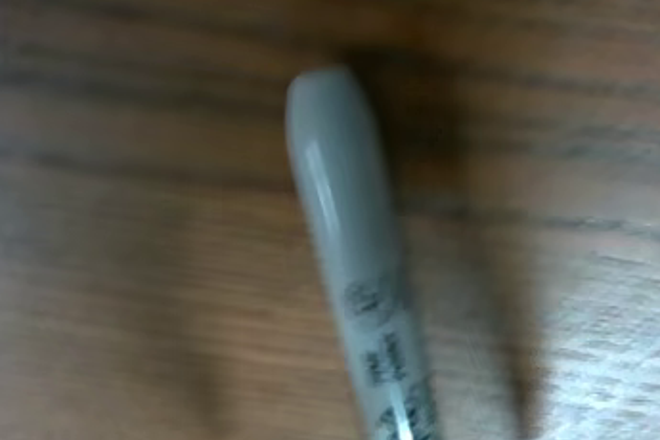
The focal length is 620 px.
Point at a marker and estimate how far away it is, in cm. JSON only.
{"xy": [377, 362], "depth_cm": 8.6}
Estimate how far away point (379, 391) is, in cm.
8.8
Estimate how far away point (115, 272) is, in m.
0.092
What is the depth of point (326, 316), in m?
0.095
